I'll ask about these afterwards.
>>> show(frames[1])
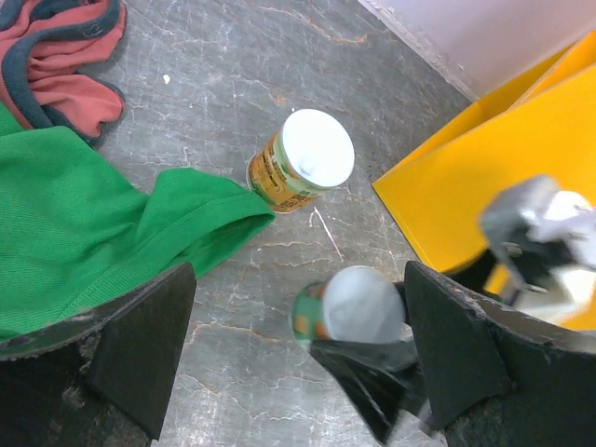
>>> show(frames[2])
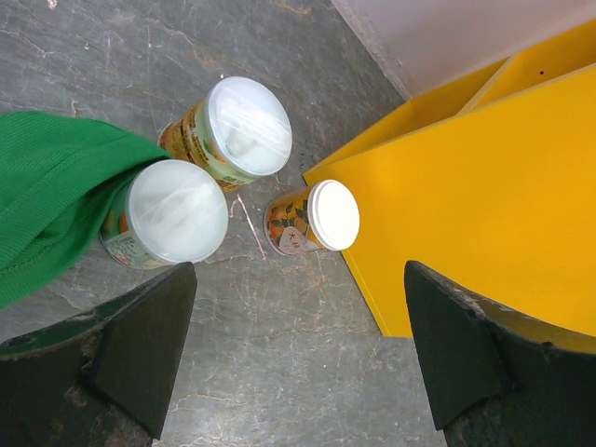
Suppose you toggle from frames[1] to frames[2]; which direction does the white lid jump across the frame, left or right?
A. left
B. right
A.
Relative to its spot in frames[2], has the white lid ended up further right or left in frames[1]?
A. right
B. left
A.
